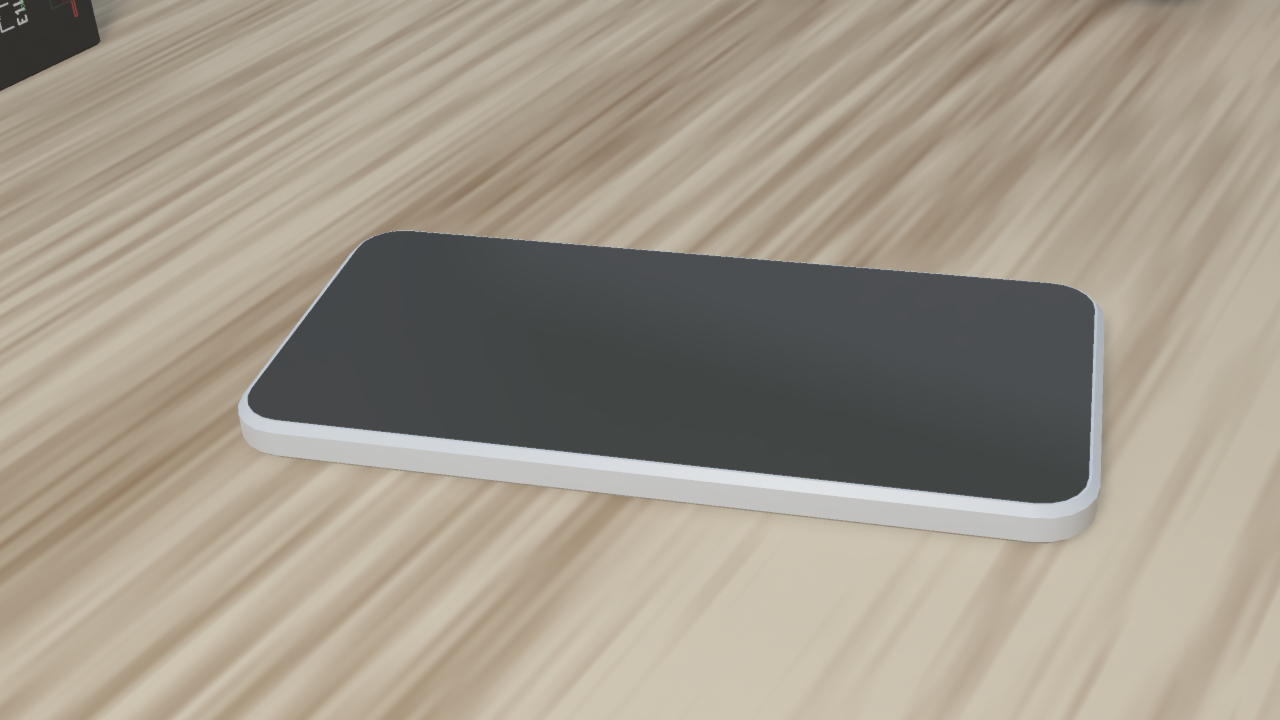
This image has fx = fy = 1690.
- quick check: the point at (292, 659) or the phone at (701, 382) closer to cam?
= point at (292, 659)
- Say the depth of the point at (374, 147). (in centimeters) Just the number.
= 42.0
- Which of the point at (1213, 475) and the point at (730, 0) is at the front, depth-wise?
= point at (1213, 475)
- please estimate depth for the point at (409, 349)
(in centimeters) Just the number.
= 32.6
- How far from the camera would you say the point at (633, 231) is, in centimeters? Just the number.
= 37.9
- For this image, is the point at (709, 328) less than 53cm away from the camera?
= yes
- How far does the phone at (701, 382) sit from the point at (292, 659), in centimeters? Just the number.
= 9.1
